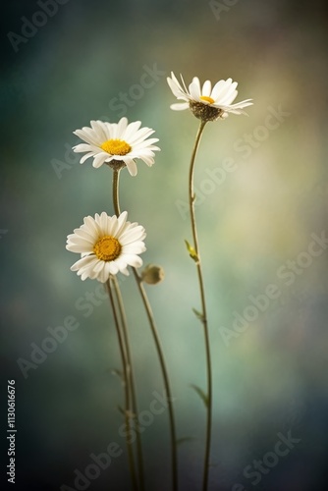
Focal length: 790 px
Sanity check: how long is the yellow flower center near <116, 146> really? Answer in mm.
16
